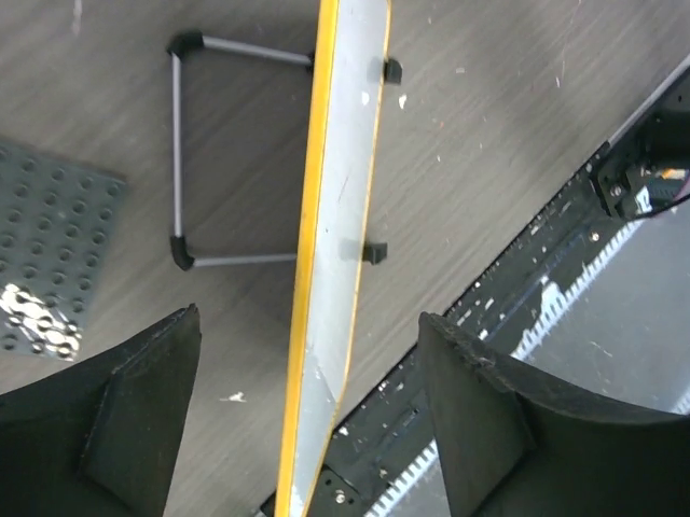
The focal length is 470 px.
fingers to the grey studded plate near 8,209 forward along the gripper's axis: 119 millimeters
lateral correction for the grey studded plate near 8,209: 181 millimeters left
